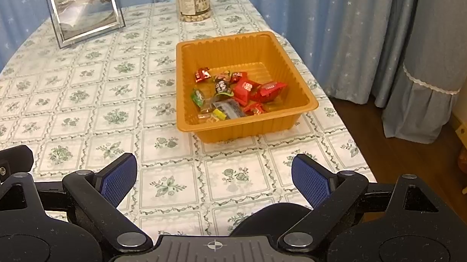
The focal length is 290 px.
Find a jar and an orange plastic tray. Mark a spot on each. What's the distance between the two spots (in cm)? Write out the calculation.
Jar: pixel (192, 2), depth ≈ 81.4 cm
Orange plastic tray: pixel (256, 54), depth ≈ 63.5 cm
Difference in the image plane ≈ 23.7 cm
Depth difference = 81.4 - 63.5 = 17.9 cm
Total distance = √(difference in the image plane² + depth difference²) = √(23.7² + 17.9²) = 29.7 cm
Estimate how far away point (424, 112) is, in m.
1.19
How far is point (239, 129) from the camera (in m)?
0.44
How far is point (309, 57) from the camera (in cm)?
128.6
